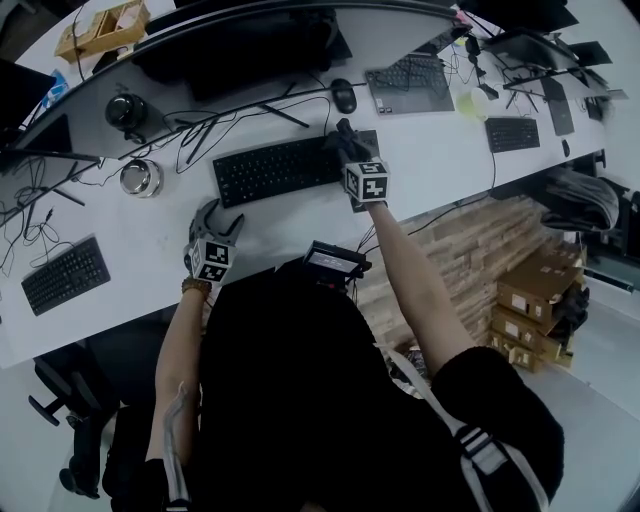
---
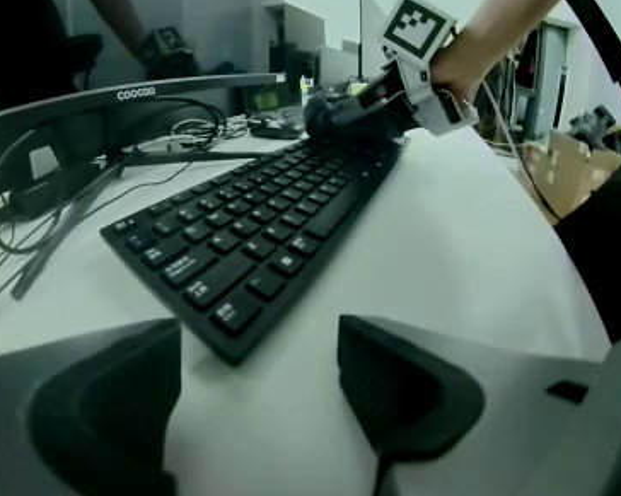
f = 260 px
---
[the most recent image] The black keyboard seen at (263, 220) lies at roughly 167 millimetres from the camera.
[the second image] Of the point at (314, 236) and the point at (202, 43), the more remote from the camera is the point at (202, 43).
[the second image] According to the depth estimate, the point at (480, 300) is 151 millimetres from the camera.
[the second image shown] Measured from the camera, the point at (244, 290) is 123 millimetres away.
